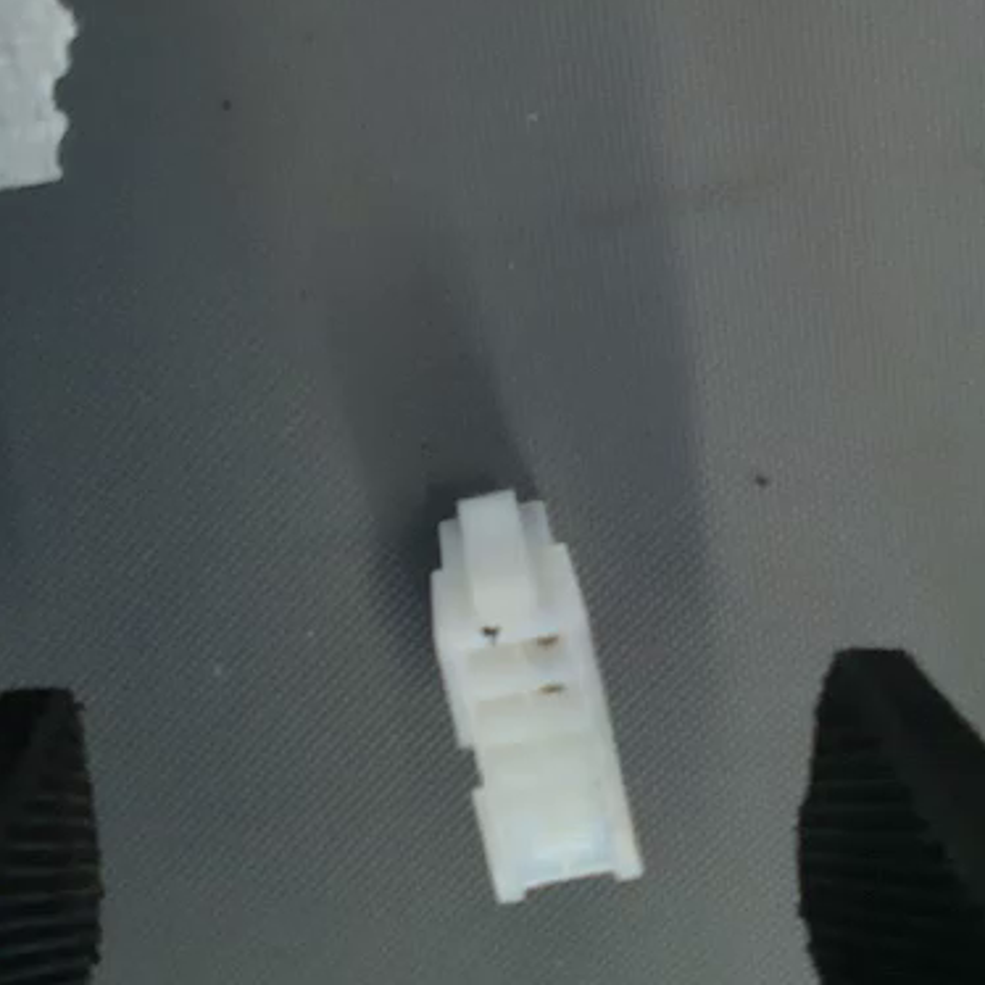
Question: What size is the white terminal at <528, 722> along its longest edge? (in inches)
Answer: 1.2

Question: Determine whether the white terminal at <528, 722> is wider than 1 inch. (Y/N)
Answer: N

Question: The white terminal at <528, 722> — depth? (in inches)
Answer: 4.9

